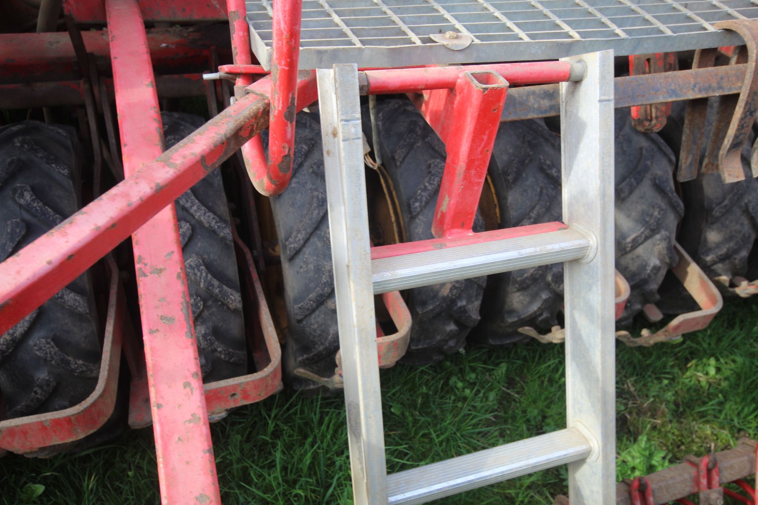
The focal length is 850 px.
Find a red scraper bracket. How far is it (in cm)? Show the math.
Location: (235, 384)
Endpoints: (142, 427), (270, 312)
Size in pixels = √((270 − 142)² + (427 − 312)²) = 172 px
Physical size ≈ 30.5 cm
Distance from the camera = focal length × physical size / size in pixels = 850 × 30.5 / 172 = 150.7 cm
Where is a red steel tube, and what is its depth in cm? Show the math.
Location: (454, 73)
Endpoints: (359, 81), (582, 69)
Size in pixels = √((582 − 359)² + (81 − 69)²) = 223 px
Physical size ≈ 32.5 cm
Distance from the camera = focal length × physical size / size in pixels = 850 × 32.5 / 223 = 123.9 cm
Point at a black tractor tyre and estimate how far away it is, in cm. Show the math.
Location: (305, 260)
Endpoints: (303, 112), (310, 389)
Size in pixels = √((310 − 303)² + (389 − 112)²) = 277 px
Physical size ≈ 51.7 cm
Distance from the camera = focal length × physical size / size in pixels = 850 × 51.7 / 277 = 158.6 cm
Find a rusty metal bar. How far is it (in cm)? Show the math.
Location: (632, 90)
Endpoints: (505, 106), (743, 76)
Size in pixels = √((743 − 505)² + (106 − 76)²) = 240 px
Physical size ≈ 42.2 cm
Distance from the camera = focal length × physical size / size in pixels = 850 × 42.2 / 240 = 149.5 cm
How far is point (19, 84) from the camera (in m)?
1.719
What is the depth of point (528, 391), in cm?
194.3
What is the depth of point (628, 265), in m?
1.803
